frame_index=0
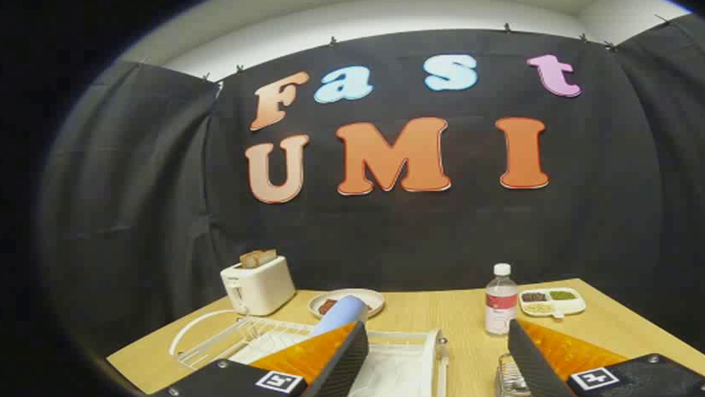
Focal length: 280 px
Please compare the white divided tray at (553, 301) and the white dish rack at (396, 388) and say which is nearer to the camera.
The white dish rack
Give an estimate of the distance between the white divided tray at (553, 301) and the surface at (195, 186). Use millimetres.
1288 millimetres
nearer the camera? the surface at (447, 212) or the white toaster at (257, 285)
The white toaster at (257, 285)
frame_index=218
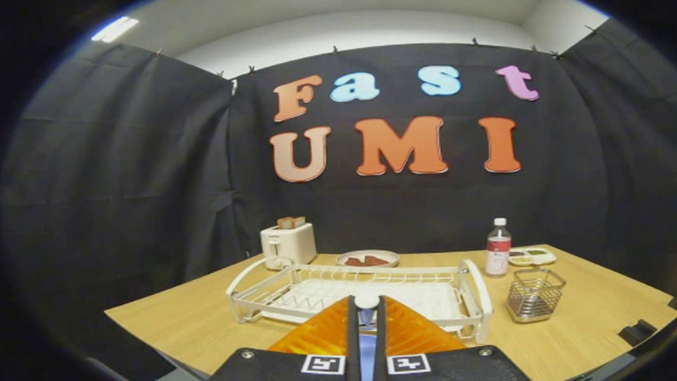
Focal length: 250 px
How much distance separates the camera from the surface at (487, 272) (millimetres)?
521 millimetres
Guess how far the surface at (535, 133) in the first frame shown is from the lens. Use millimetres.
666 millimetres
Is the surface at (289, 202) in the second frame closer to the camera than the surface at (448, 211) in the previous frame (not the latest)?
No
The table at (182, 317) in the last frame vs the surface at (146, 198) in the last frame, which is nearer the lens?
The table at (182, 317) in the last frame
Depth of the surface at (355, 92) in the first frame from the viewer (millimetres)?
858 millimetres
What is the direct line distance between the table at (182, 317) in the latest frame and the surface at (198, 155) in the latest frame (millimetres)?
844 millimetres
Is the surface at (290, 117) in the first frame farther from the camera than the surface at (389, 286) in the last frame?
Yes
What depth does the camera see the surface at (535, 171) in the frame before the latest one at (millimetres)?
664 millimetres
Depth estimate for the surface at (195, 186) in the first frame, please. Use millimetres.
1025 millimetres
